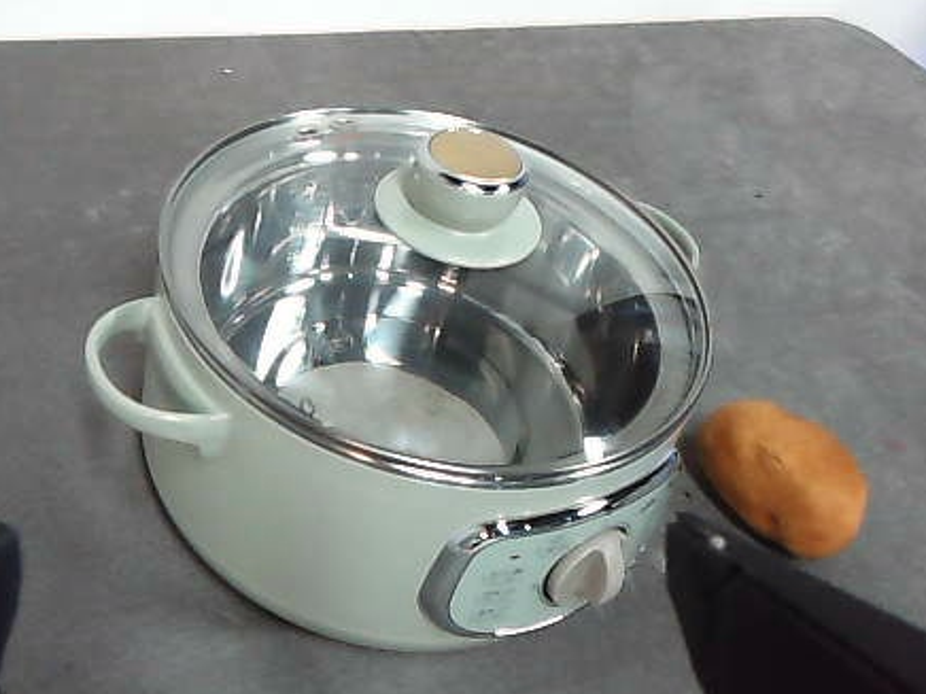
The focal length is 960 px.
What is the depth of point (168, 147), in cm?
68.3
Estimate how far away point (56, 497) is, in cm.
46.1
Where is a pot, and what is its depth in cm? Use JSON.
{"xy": [351, 506], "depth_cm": 34.5}
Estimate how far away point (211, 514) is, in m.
0.40
